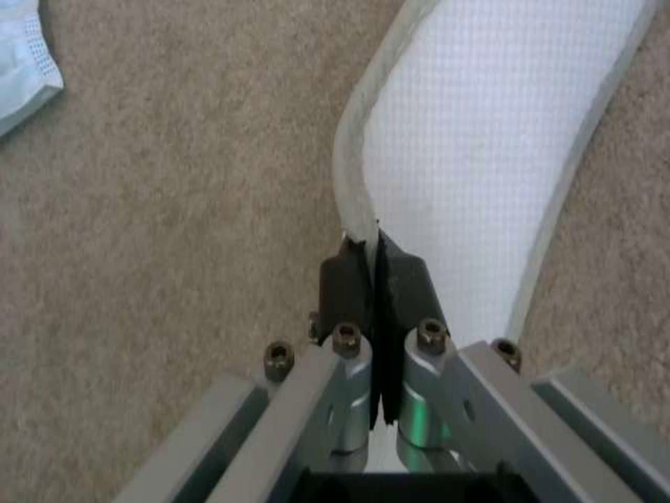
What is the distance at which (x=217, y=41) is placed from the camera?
0.21 metres

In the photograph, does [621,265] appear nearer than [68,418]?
Yes

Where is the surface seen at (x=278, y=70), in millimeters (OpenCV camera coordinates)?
(-34, -80, 199)

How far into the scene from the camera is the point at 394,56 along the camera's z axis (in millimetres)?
153

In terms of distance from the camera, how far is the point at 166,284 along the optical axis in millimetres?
203

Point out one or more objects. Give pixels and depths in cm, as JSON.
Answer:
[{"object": "white slipper", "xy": [475, 174], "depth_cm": 16.0}, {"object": "tissue", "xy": [21, 63], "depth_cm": 21.9}]

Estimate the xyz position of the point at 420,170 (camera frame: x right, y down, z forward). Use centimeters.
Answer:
(4.0, -2.9, 16.0)

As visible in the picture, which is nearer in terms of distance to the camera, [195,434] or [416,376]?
[195,434]

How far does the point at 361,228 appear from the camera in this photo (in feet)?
0.42

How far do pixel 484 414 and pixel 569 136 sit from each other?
0.14 metres

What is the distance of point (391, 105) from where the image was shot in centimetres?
15.6

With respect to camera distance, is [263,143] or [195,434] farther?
[263,143]

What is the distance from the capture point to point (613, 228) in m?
0.16

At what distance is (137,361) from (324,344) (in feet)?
0.54

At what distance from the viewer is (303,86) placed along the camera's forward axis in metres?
0.20

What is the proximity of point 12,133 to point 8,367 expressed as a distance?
120 millimetres

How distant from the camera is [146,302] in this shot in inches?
8.07

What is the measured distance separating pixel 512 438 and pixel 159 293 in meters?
0.20
